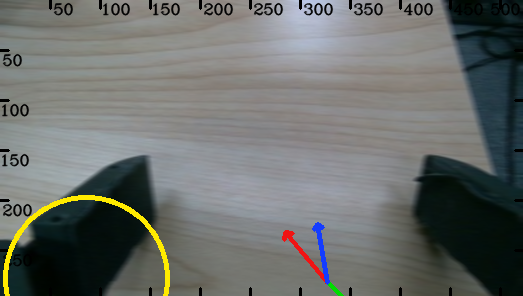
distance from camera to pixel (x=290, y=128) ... 114 mm
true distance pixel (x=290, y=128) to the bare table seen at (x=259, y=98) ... 21 mm
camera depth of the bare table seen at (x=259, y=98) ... 121 mm
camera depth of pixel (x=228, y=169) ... 106 mm
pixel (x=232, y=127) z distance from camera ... 115 mm
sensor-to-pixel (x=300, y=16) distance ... 146 mm
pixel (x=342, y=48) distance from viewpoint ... 135 mm
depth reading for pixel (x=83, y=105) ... 120 mm
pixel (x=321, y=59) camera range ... 131 mm
